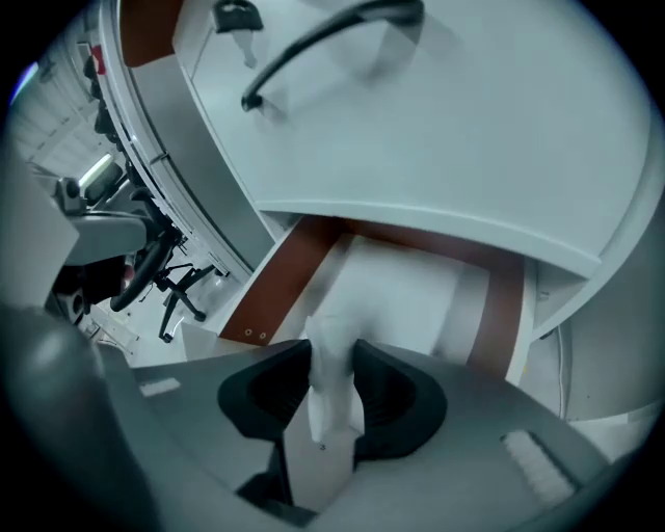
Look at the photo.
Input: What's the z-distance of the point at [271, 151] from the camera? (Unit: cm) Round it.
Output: 10 cm
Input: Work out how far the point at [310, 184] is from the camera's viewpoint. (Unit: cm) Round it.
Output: 11 cm
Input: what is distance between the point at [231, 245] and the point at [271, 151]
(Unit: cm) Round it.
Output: 53 cm
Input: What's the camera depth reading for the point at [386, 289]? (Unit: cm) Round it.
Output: 23 cm
